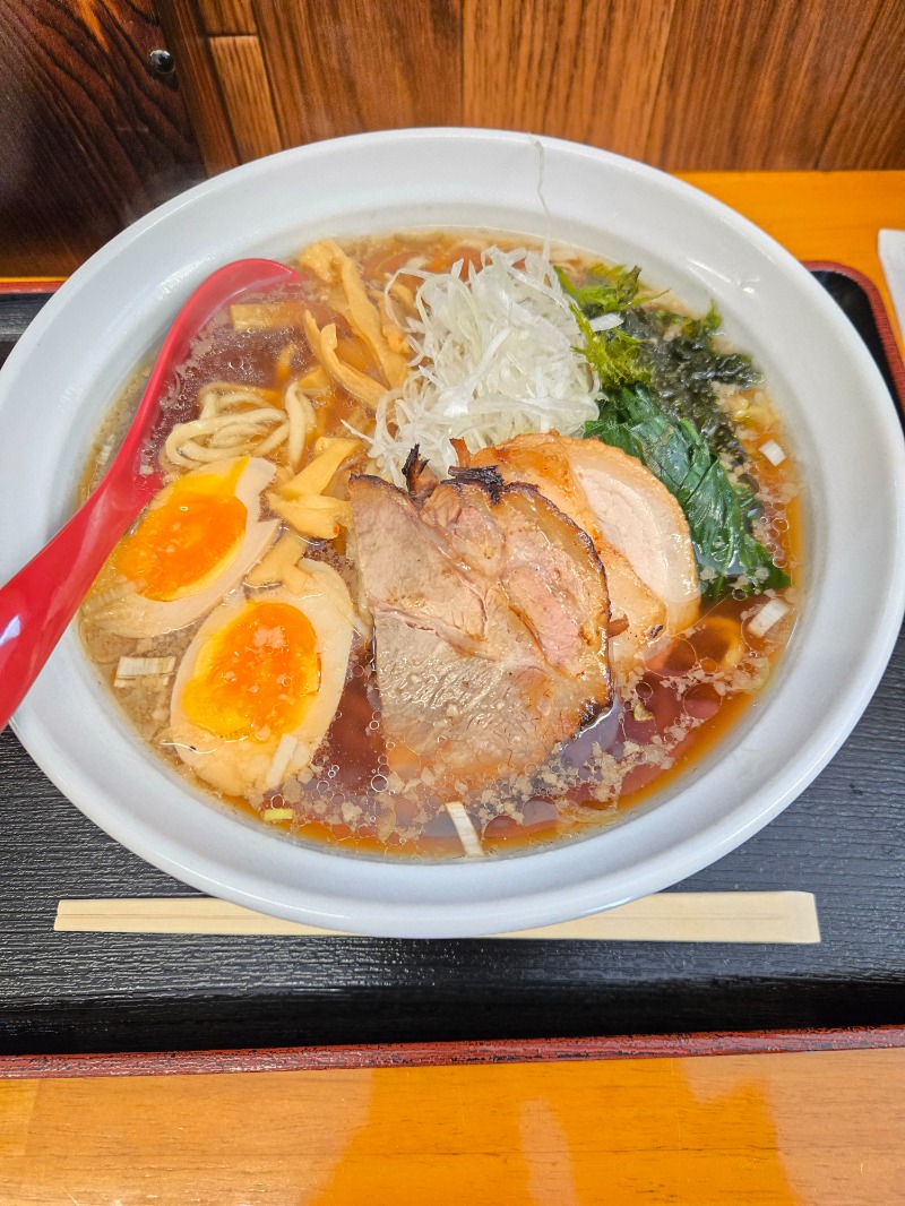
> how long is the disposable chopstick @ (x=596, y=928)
19.0 cm.
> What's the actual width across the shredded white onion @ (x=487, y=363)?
6.3 cm.
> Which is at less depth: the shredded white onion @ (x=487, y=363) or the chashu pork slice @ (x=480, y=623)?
The chashu pork slice.
